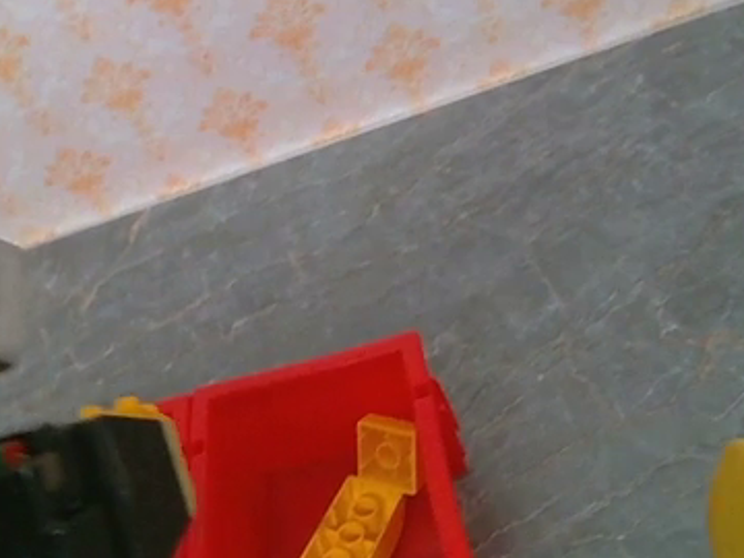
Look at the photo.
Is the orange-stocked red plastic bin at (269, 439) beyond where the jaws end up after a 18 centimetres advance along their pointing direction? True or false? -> true
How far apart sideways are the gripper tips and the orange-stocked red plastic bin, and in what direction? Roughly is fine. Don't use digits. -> two centimetres left
